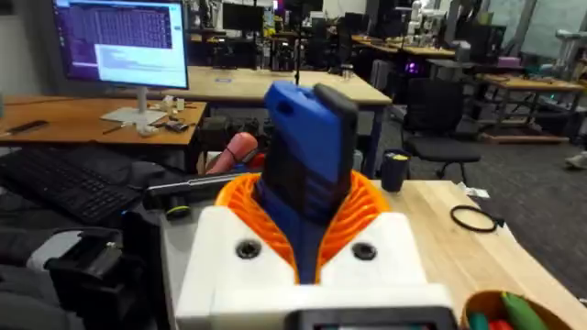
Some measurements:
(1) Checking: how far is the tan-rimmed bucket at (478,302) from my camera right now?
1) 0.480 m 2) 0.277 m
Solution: 1
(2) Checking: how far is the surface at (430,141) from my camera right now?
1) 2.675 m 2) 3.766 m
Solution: 1
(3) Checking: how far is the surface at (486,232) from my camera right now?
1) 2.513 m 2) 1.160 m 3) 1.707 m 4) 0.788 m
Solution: 4
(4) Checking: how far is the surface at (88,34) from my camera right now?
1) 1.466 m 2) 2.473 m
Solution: 1
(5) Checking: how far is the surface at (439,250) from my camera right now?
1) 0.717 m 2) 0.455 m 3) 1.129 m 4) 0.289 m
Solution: 1
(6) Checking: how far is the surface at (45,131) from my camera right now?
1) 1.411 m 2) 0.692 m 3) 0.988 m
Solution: 1
